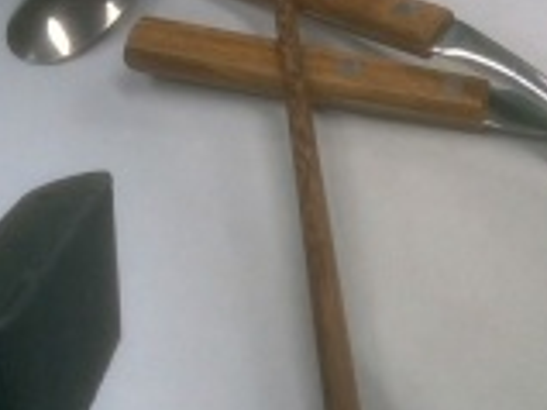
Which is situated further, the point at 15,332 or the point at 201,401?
the point at 201,401

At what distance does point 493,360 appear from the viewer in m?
0.156

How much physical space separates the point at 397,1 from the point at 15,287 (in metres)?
0.148

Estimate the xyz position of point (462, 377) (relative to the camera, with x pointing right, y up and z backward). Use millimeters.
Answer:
(39, -35, -155)

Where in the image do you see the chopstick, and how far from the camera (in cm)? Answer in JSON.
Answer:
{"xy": [311, 184], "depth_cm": 18.0}

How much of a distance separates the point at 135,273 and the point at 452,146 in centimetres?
8.5

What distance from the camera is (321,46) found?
0.214 m

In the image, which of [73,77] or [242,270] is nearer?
[242,270]

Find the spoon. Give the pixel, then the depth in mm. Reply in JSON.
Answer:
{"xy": [70, 15], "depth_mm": 231}

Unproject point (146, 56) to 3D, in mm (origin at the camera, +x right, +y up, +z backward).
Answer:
(-34, 40, -202)

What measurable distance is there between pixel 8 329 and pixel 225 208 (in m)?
0.119

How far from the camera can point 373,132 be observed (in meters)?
0.195

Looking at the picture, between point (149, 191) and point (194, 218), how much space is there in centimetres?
1.5

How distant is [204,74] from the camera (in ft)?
0.657

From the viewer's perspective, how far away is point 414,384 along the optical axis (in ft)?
0.507

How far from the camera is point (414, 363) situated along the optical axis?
15.7cm

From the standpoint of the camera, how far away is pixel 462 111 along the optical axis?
7.41 inches

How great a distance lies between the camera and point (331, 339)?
0.159 m

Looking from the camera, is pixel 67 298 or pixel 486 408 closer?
pixel 67 298
